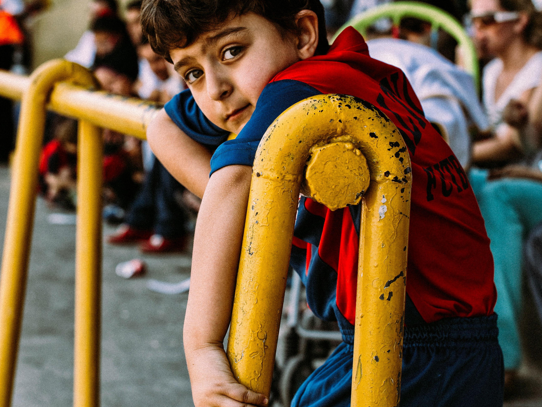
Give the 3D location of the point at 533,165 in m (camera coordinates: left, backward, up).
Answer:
(-1.03, -3.25, 0.15)

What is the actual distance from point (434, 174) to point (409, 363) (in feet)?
0.82

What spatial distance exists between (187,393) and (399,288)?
1.69 metres

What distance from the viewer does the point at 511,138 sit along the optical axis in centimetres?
337

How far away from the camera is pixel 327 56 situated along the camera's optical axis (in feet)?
3.53

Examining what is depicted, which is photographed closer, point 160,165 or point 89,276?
point 89,276

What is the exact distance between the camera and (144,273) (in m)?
3.72

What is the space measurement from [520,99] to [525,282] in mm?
925

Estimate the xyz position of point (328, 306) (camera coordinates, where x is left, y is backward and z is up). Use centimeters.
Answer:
(-8, -117, -15)

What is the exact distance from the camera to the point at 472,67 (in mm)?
3119

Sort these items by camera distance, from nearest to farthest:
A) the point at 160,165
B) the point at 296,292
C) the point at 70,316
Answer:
the point at 296,292 → the point at 70,316 → the point at 160,165

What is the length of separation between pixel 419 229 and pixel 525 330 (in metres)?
1.96

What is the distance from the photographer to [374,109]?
0.80m

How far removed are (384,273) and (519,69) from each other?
9.87 feet

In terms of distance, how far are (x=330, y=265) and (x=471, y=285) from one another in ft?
0.62

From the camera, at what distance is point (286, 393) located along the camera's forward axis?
96.5 inches

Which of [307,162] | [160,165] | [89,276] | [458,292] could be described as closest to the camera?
[307,162]

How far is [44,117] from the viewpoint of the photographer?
6.10 ft

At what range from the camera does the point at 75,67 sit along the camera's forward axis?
1.80 metres

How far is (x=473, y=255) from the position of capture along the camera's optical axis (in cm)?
112

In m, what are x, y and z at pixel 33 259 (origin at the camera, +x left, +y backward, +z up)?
(1.13, -3.84, -0.27)

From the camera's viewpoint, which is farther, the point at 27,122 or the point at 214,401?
the point at 27,122
